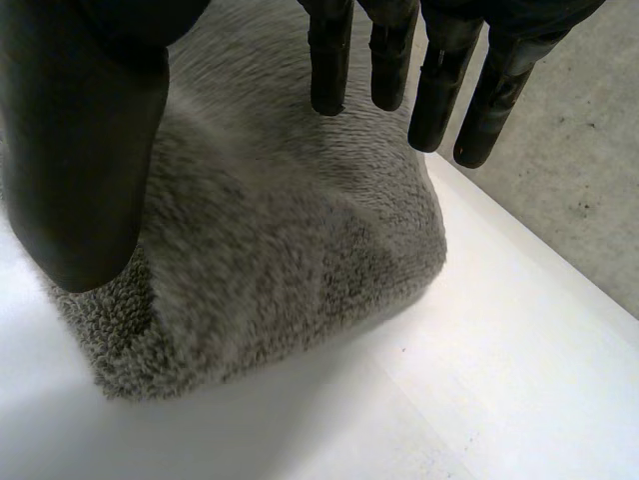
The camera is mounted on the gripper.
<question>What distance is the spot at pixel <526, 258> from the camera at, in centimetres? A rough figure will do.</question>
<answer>54</answer>
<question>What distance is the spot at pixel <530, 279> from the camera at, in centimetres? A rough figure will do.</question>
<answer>51</answer>
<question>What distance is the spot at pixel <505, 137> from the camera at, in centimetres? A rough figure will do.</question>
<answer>64</answer>
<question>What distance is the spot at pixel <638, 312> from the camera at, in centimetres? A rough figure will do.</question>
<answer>55</answer>
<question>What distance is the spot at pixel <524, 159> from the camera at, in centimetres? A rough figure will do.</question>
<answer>62</answer>
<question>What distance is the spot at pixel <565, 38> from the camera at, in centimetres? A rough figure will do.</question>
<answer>58</answer>
